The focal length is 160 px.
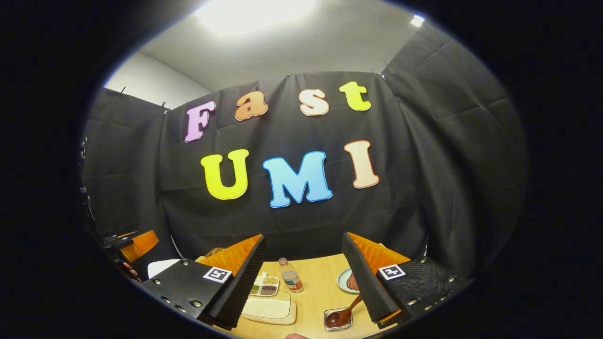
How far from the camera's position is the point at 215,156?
82.6cm

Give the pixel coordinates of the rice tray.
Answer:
(269, 308)

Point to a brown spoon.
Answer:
(340, 318)

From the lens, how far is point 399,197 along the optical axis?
764 millimetres

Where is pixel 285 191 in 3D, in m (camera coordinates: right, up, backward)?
(-0.093, -0.120, -0.828)

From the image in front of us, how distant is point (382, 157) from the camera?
827 millimetres

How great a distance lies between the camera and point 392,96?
2.872 feet

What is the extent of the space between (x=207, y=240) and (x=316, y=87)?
1.393 meters

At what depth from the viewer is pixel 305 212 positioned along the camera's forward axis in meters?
0.809

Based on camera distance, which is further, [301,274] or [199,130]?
[199,130]

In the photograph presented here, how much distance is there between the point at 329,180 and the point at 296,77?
876 mm

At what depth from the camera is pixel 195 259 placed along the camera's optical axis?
69.3 cm

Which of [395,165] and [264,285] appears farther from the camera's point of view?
[395,165]

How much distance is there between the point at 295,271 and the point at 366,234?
1.679ft

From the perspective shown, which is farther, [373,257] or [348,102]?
[348,102]

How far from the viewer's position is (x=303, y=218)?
80.6cm

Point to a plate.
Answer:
(347,281)

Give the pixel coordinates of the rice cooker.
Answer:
[162,267]

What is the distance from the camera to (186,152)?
2.600ft

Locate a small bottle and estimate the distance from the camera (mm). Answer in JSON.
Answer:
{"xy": [291, 275], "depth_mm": 412}

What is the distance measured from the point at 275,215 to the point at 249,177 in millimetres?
284

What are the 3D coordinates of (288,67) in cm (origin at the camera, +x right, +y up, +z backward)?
(-21.0, 177.2, -173.7)
